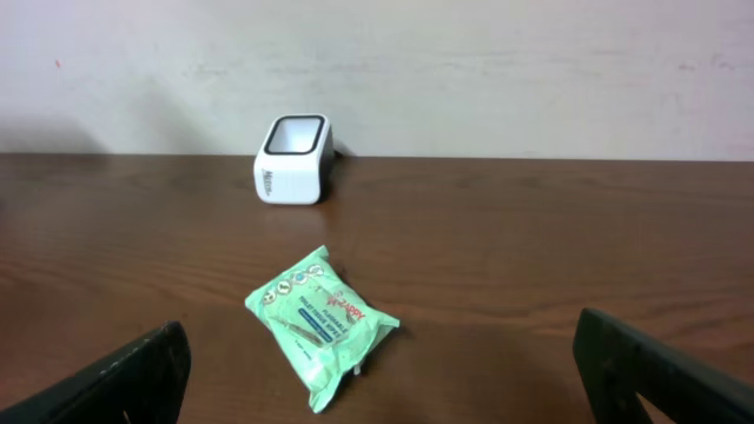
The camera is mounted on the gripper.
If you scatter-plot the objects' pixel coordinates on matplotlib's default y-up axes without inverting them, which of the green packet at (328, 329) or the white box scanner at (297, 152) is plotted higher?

The green packet

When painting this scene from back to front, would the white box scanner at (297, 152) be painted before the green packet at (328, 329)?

Yes

